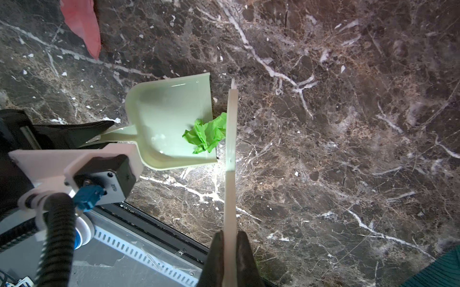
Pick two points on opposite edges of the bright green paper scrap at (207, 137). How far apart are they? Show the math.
Physical size ≈ 4.2 cm
Edge pixels: (203, 122), (211, 150)
Size in pixels = √((211 − 203)² + (150 − 122)²) = 29 px
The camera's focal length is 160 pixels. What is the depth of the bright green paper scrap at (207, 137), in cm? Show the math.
Distance from the camera = focal length × physical size / size in pixels = 160 × 4.2 / 29 = 23.2 cm
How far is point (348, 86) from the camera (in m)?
0.228
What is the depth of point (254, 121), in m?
0.255
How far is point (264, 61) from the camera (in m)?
0.228
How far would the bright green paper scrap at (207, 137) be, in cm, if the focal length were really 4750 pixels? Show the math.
Distance from the camera = focal length × physical size / size in pixels = 4750 × 4.2 / 29 = 687.9 cm
